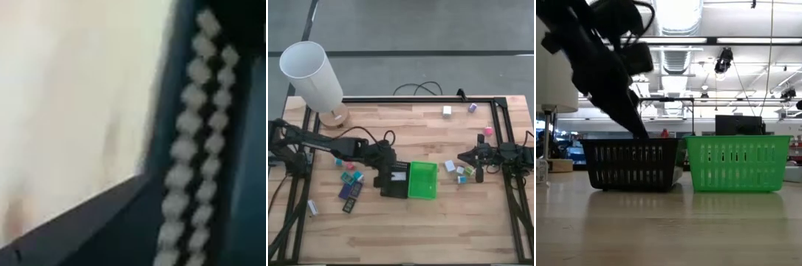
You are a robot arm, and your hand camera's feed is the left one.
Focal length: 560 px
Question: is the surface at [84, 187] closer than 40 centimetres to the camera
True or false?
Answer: True

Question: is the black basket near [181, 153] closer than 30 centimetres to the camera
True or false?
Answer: True

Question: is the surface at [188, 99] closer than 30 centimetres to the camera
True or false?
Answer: True

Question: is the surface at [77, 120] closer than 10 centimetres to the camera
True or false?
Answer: False

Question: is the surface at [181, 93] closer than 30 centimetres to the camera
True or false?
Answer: True

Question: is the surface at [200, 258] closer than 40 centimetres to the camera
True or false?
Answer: True

